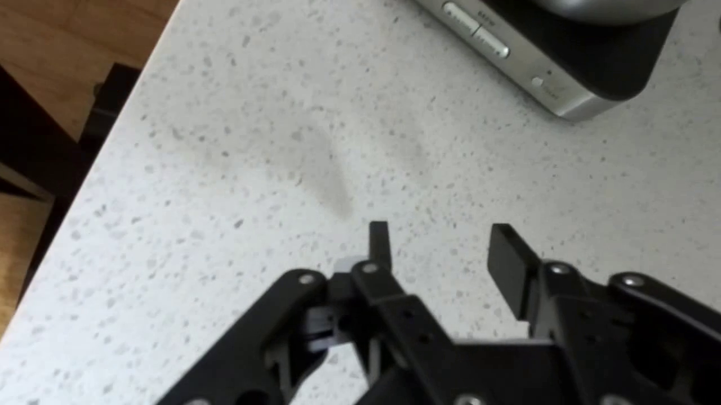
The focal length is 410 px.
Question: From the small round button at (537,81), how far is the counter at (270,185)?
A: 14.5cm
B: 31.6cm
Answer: A

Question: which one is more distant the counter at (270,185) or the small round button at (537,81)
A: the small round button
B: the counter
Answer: A

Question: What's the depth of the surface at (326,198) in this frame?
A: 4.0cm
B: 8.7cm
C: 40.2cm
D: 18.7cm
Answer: D

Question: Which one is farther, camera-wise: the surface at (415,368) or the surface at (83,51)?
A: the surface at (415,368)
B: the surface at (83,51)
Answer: B

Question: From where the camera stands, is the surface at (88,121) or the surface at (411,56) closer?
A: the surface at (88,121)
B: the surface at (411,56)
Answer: B

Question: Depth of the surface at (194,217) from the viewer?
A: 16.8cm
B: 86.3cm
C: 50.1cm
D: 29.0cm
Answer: A

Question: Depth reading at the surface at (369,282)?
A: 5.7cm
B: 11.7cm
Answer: B

